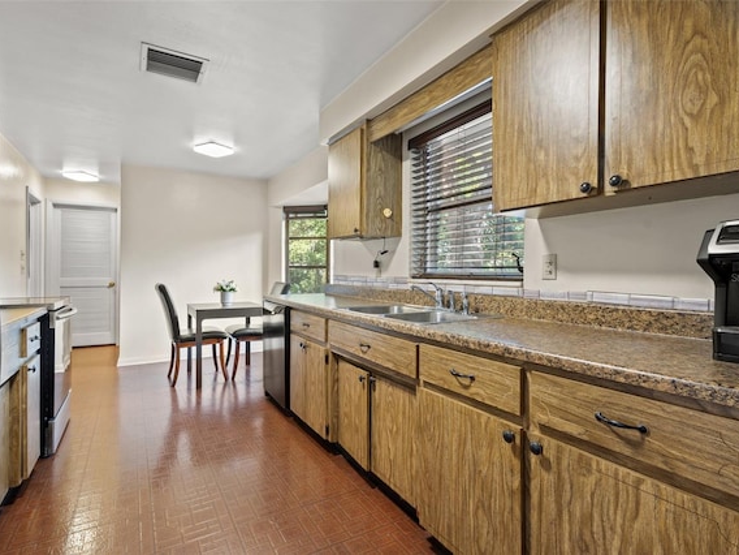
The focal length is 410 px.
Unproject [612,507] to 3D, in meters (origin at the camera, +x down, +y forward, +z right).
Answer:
(0.59, 1.06, 0.62)

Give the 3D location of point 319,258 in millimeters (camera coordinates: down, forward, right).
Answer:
(-261, 5663, -697)

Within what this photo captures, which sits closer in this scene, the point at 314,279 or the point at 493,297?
the point at 493,297

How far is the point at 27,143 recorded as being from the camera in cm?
408

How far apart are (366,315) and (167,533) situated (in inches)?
52.0

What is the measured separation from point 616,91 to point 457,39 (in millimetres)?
912

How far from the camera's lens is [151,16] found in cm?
209

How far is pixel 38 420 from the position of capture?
2378mm

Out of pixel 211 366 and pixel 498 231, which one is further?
pixel 211 366

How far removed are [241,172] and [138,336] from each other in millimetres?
2433

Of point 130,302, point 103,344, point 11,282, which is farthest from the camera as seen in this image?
point 103,344

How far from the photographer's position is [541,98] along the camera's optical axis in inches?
62.7

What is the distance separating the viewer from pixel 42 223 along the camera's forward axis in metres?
5.53

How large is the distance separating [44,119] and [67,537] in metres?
3.30

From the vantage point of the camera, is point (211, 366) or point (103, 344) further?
point (103, 344)

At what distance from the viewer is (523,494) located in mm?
1288

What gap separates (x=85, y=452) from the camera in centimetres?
256

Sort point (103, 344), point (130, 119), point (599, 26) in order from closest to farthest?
point (599, 26) < point (130, 119) < point (103, 344)

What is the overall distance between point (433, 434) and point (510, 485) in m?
0.38

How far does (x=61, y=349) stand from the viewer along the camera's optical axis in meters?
2.77

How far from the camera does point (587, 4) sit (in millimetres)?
1424

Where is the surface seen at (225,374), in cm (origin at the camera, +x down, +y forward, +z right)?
(100, 422, -149)

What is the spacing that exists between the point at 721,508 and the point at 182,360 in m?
5.45
